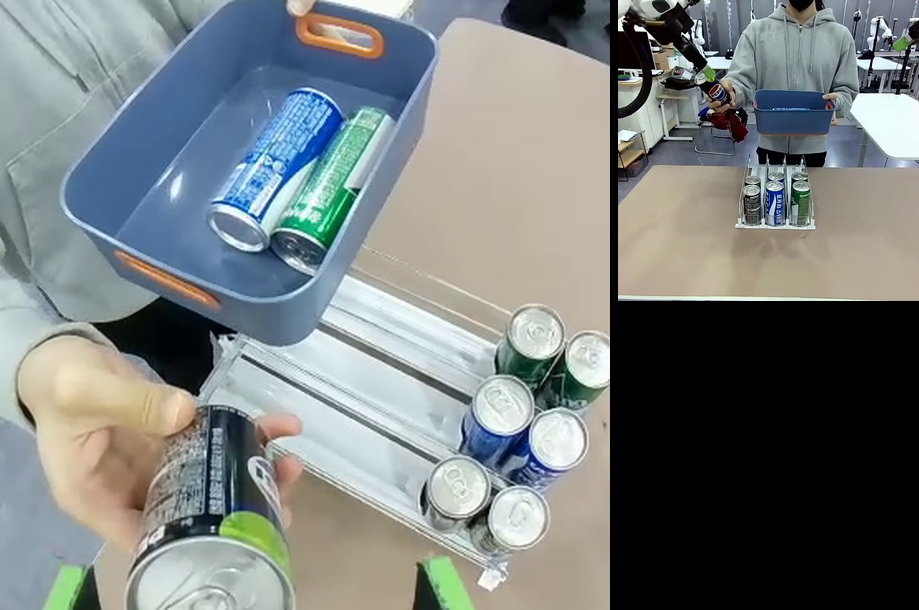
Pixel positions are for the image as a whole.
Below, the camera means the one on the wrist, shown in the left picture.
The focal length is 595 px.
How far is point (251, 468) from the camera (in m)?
0.23
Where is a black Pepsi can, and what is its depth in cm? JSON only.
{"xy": [210, 549], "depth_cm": 18.3}
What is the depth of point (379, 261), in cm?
67.9
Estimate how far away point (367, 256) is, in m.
0.69
